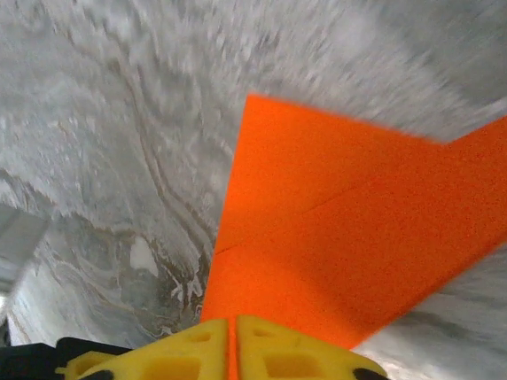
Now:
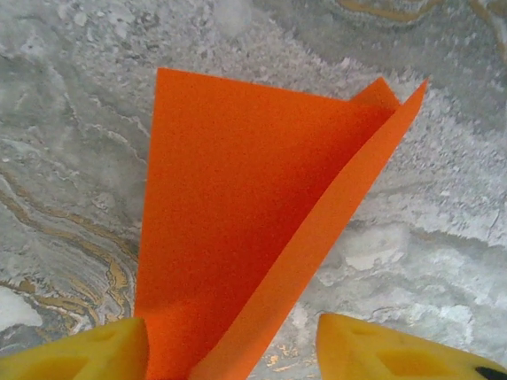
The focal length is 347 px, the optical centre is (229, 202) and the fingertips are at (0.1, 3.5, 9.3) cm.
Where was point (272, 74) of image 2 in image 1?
[383, 110]
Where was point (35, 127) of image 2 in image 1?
[178, 129]
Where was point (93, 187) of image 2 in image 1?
[203, 186]
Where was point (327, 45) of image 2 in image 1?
[472, 80]
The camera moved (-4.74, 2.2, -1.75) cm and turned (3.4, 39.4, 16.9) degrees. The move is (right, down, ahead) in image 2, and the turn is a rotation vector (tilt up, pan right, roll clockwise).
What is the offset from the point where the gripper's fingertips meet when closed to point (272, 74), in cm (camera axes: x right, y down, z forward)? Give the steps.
Match in image 1: (383, 110)
Lens distortion: small
With the camera's turn undone = (383, 110) rotated by (-3.4, -39.4, -16.9) degrees = (107, 131)
Disparity in x = 107 - 272 = -165 px
Pixels from centre = 107 - 229 = -122 px
Depth = (focal length * move right - pixels from centre * move ahead) / disparity = (347 * (-4.74) - (-122) * (-1.75)) / (-165) = (-1644.78 - 213.5) / (-165) = -1858.28 / (-165) = 11.3 cm
Right of the camera = (x - centre x) * depth / focal length = (272 - 229) * 11.3 / 347 = 1.4 cm
Down from the camera = (y - centre y) * depth / focal length = (74 - 202) * 11.3 / 347 = -4.2 cm
Offset = (right, down, depth) - fingertips = (1.4, -4.2, 11.3) - (0.1, 3.5, 9.3) = (1.3, -7.7, 2.0) cm
Would closing now pinch that exact spot? no
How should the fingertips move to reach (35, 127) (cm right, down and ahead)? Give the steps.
Match in image 1: (178, 129)
Lens distortion: small
With the camera's turn undone = (178, 129) rotated by (-3.4, -39.4, -16.9) degrees = (-177, 195)
Disparity in x = -177 - 35 = -212 px
Pixels from centre = -177 - 229 = -406 px
Depth = (focal length * move right - pixels from centre * move ahead) / disparity = (347 * (-4.74) - (-406) * (-1.75)) / (-212) = (-1644.78 - 710.5) / (-212) = -2355.28 / (-212) = 11.1 cm
Right of the camera = (x - centre x) * depth / focal length = (35 - 229) * 11.1 / 347 = -6.2 cm
Down from the camera = (y - centre y) * depth / focal length = (127 - 202) * 11.1 / 347 = -2.4 cm
Offset = (right, down, depth) - fingertips = (-6.2, -2.4, 11.1) - (0.1, 3.5, 9.3) = (-6.3, -5.9, 1.8) cm
Would closing now pinch that exact spot? no
